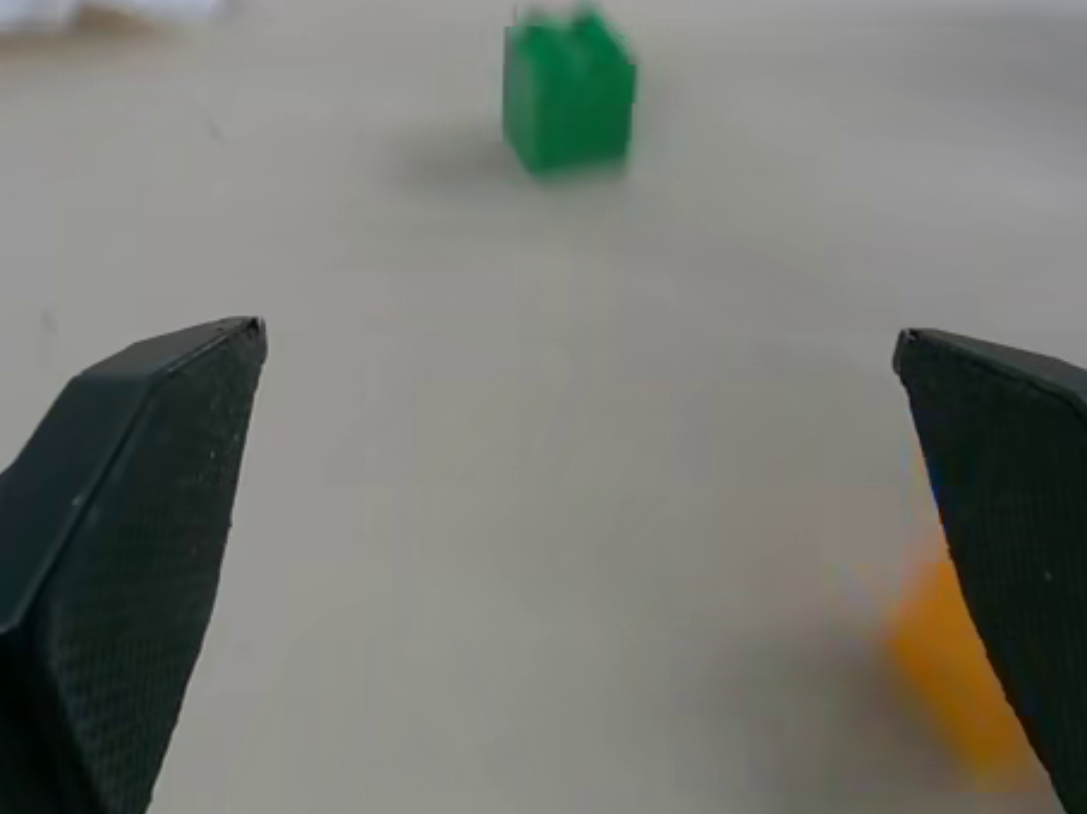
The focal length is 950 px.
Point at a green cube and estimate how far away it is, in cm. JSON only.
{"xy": [568, 92], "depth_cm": 26.2}
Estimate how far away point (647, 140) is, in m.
0.305
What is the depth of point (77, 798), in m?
0.063
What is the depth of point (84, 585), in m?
0.061
